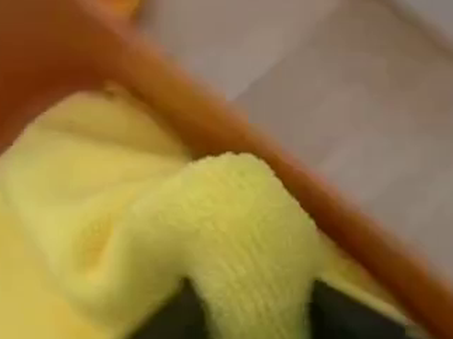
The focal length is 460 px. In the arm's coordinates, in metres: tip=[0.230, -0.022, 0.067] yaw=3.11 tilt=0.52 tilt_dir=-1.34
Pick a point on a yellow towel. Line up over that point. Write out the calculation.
Yellow towel: pixel (246, 233)
Going straight down, the gripper lands at: (249, 302)
Gap right in the picture ≈ 0.002 m
Gap up in the picture ≈ 0.014 m
Picture right, in the arm's axes = (cos(yaw), sin(yaw)) = (cos(3.11), sin(3.11)) = (-1.000, 0.032)
Picture up, in the arm's axes = (-sin(yaw), cos(yaw)) = (-0.032, -1.000)
Move = gap right × picture right + gap up × picture up = 0.002 × (-1.000, 0.032) + 0.014 × (-0.032, -1.000) = (-0.002, -0.014) m
Target = tip + move = (0.230, -0.022) + (-0.002, -0.014) = (0.228, -0.036) m
Distance to move = √((-0.002)² + (-0.014)²) = 0.014 m
Lined up already (within 0.02 m)? 0.014 < 0.02, so yes
